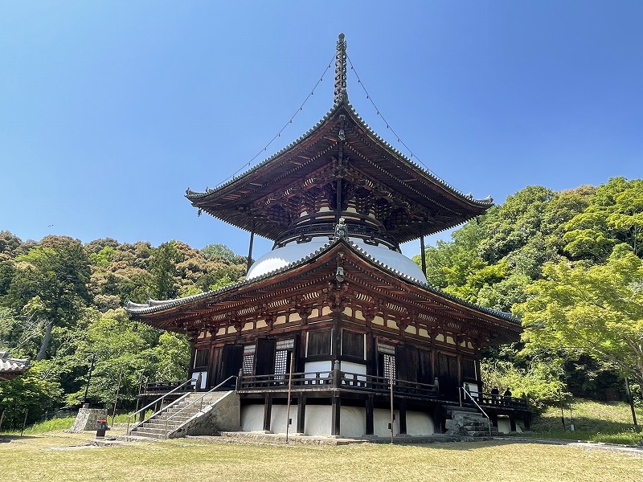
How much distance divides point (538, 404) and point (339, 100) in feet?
70.6

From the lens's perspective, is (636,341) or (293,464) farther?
(636,341)

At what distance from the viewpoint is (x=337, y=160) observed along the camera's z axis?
17.8m

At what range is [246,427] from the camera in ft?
52.5

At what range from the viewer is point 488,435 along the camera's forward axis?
53.6 ft

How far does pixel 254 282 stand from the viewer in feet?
50.1

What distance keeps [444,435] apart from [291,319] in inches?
278

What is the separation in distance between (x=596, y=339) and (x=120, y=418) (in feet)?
99.8

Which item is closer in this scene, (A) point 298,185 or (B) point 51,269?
(A) point 298,185

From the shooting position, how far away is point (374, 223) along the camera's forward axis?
20984 millimetres

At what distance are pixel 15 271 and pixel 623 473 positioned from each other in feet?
238

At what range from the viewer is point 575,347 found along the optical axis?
15.8m

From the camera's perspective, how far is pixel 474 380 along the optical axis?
20719mm

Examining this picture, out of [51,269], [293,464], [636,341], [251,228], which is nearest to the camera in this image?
[293,464]

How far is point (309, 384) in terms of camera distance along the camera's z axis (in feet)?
46.4

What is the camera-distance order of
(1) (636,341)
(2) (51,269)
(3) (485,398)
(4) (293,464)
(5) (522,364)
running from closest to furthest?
(4) (293,464) < (1) (636,341) < (3) (485,398) < (5) (522,364) < (2) (51,269)

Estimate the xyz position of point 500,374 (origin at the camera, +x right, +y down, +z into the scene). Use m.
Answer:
(12.24, 9.16, 29.66)

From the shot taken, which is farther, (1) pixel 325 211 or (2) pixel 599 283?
(1) pixel 325 211

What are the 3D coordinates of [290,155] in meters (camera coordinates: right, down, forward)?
(-1.29, -3.56, 18.02)

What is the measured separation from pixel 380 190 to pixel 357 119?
4.49m

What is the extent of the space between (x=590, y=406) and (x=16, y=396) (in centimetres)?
3460

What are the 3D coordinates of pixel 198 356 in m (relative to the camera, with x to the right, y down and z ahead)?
(-5.95, 5.56, 20.89)

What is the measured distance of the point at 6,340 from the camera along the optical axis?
4609 cm
